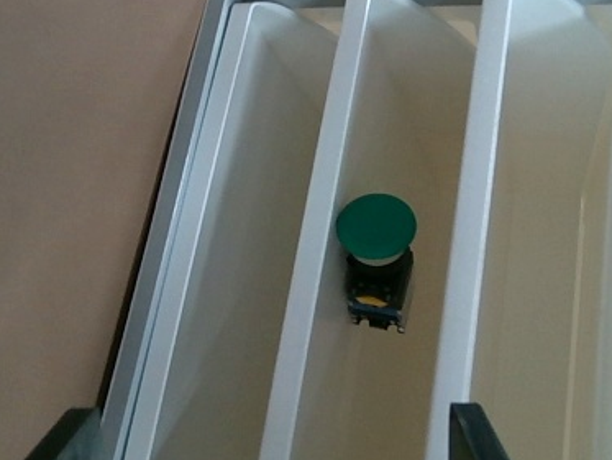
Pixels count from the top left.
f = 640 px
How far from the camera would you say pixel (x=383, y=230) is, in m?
~0.301 metres
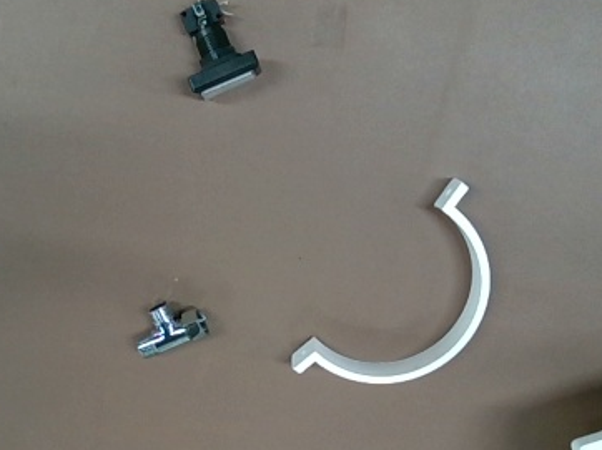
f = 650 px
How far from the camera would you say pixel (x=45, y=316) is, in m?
~0.508 metres
